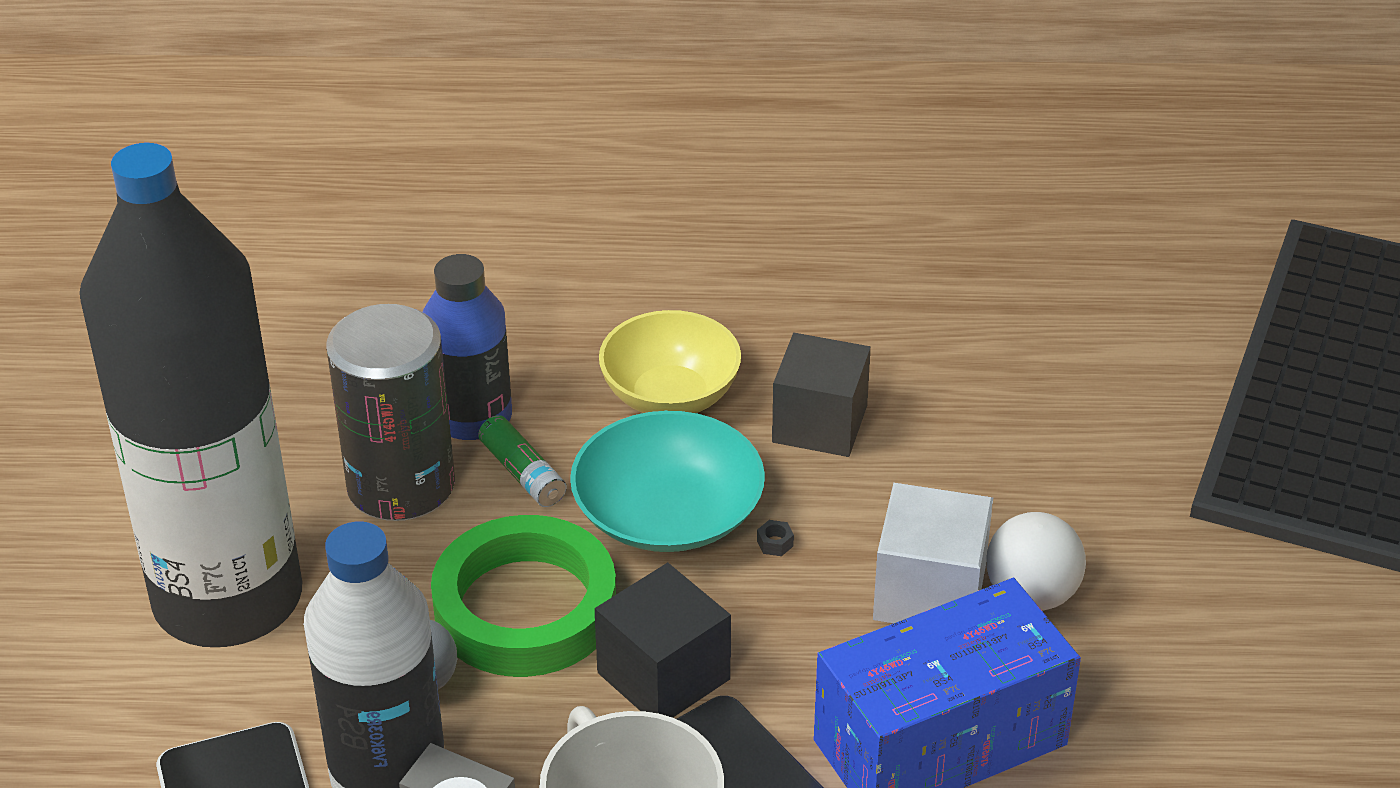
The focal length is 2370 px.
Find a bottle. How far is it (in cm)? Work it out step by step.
Location: (371, 663)
Edge pixels: (310, 663), (432, 647)
Span in pixels = √((432 - 310)² + (663 - 647)²) = 123 px
Real span ≈ 6.2 cm
Depth = focal length × real span / span in pixels = 2370 × 6.2 / 123 = 119.5 cm
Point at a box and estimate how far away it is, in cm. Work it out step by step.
Location: (947, 694)
Edge pixels: (819, 747), (1073, 650)
Span in pixels = √((1073 - 819)² + (747 - 650)²) = 272 px
Real span ≈ 14.7 cm
Depth = focal length × real span / span in pixels = 2370 × 14.7 / 272 = 128.1 cm
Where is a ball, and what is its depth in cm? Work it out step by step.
Location: (1038, 557)
Edge pixels: (994, 535), (1082, 579)
Span in pixels = √((1082 - 994)² + (579 - 535)²) = 98 px
Real span ≈ 5.5 cm
Depth = focal length × real span / span in pixels = 2370 × 5.5 / 98 = 133.0 cm
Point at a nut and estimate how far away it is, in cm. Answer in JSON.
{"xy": [775, 531], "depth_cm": 141.4}
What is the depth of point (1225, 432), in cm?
146.3
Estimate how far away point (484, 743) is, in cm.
129.8
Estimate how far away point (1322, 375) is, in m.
1.50
